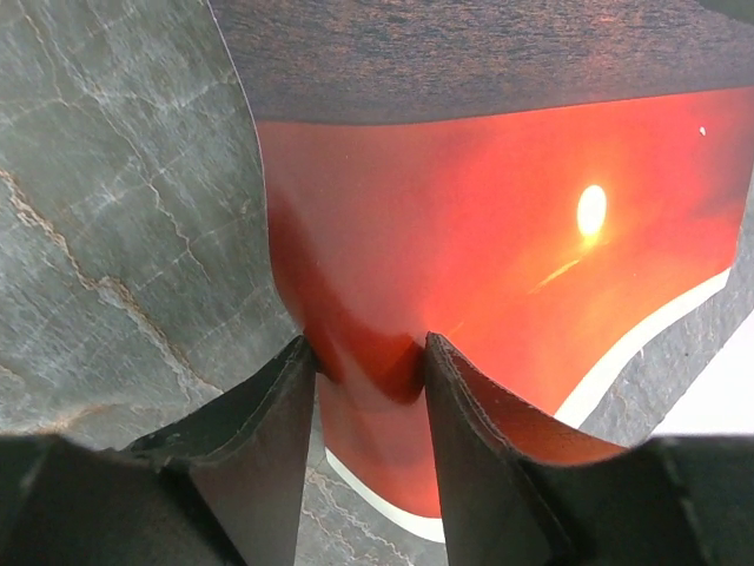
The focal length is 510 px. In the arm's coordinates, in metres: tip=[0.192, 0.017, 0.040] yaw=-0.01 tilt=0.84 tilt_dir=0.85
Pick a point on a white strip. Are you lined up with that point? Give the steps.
White strip: pixel (589, 392)
Where the gripper would land if lowered vertically: (327, 320)
Error right in the image ≈ 0.178 m
Error up in the image ≈ -0.084 m
Image right, in the arm's axes = (cos(yaw), sin(yaw)) = (cos(-0.01), sin(-0.01)) = (1.000, -0.010)
Image up, in the arm's axes = (-sin(yaw), cos(yaw)) = (0.010, 1.000)
Move = error right · image right + error up · image up = 0.178 · (1.000, -0.010) + (-0.084) · (0.010, 1.000) = (0.177, -0.086) m
Target = tip + move = (0.192, 0.017) + (0.177, -0.086) = (0.369, -0.069) m
Distance to move = √(0.177² + (-0.086)²) = 0.197 m
Lined up (within 0.02 m)? 0.197 ≥ 0.02, so no
